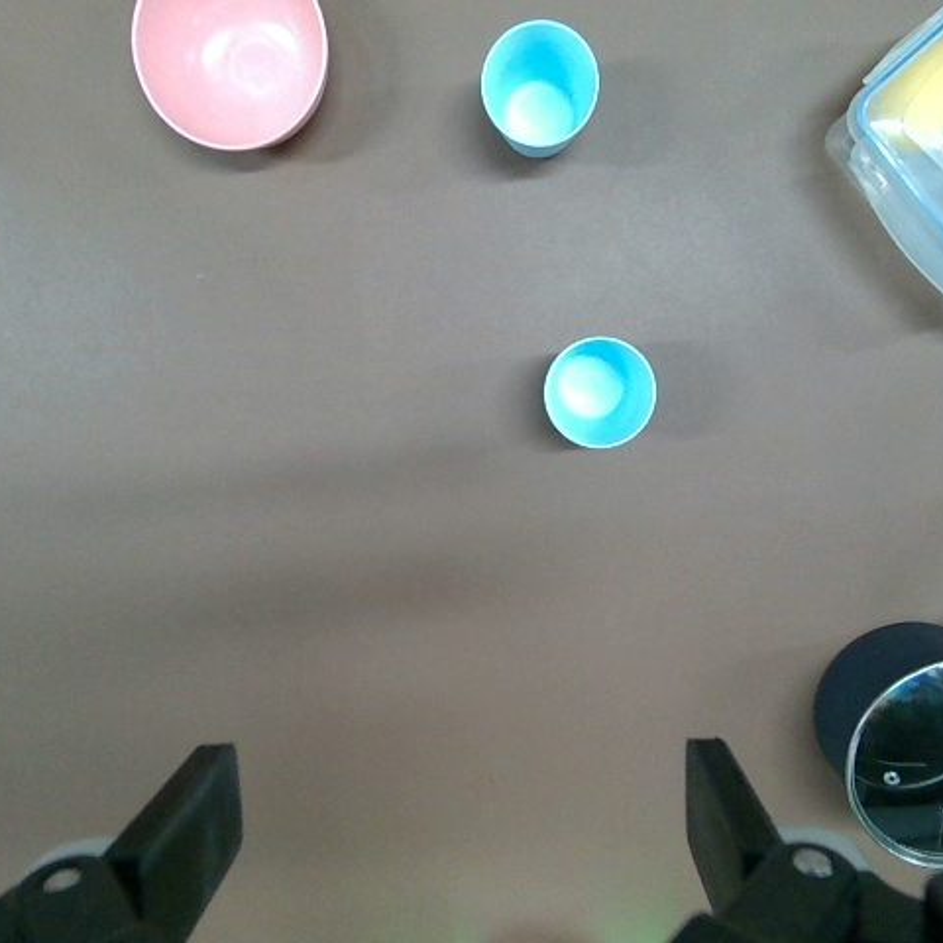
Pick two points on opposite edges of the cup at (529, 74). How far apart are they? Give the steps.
Actual size ≈ 8.2 cm
Endpoints: (496, 41), (581, 126)
Size in the image = √((581 − 496)² + (126 − 41)²) = 120 px
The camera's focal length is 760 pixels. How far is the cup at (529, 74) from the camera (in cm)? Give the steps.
Distance = focal length × actual size / size in the image = 760 × 8.2 / 120 = 51.9 cm
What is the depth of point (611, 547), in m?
0.62
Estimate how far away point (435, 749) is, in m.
0.66
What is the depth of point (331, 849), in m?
0.68
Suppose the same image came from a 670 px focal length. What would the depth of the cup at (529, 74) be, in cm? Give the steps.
Distance = focal length × actual size / size in the image = 670 × 8.2 / 120 = 45.8 cm
